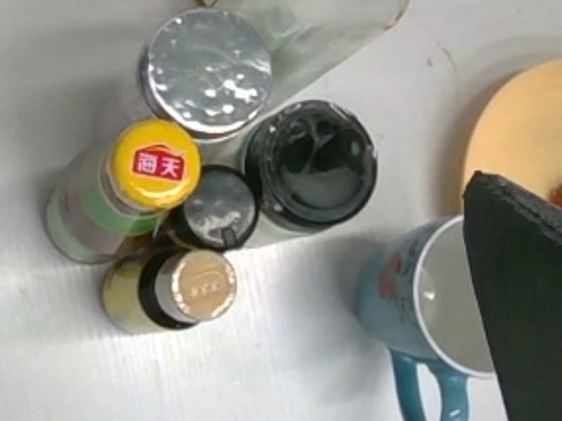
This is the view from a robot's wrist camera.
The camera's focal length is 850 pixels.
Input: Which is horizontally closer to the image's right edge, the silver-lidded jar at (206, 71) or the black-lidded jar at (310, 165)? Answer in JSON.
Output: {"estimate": "the black-lidded jar"}
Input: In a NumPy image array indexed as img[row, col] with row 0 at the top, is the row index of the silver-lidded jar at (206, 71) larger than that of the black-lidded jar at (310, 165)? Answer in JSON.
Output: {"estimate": "no"}
